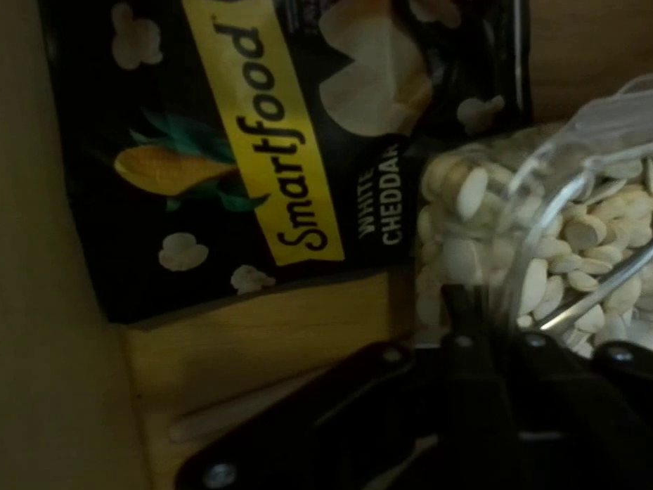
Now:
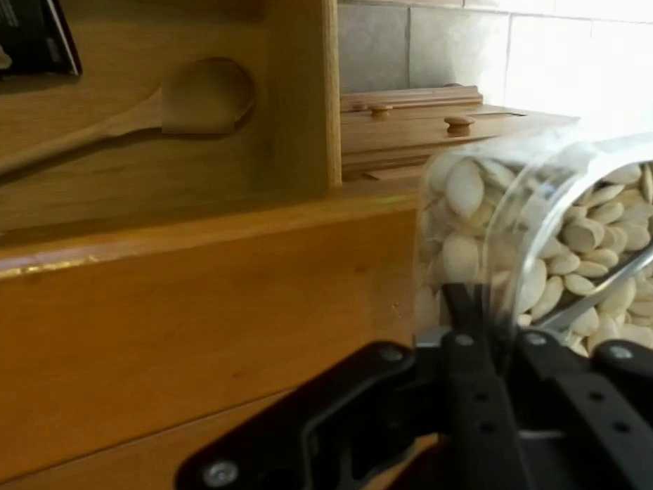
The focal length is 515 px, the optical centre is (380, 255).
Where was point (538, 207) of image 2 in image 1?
moved
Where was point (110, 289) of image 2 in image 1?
out of view
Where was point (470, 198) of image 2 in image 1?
moved
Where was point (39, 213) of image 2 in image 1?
hidden
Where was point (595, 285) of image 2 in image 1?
moved
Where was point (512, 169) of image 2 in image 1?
moved
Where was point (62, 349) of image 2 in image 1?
out of view
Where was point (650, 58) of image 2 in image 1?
out of view
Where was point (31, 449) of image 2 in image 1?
out of view
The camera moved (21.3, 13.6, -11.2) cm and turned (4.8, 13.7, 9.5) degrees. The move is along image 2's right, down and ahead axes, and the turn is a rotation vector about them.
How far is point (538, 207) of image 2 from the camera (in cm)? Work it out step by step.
Match in image 1: it moved, so can't triangulate
Depth ≈ 13.9 cm
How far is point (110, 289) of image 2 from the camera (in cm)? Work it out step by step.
Match in image 1: out of view, so can't triangulate
Depth ≈ 17.8 cm
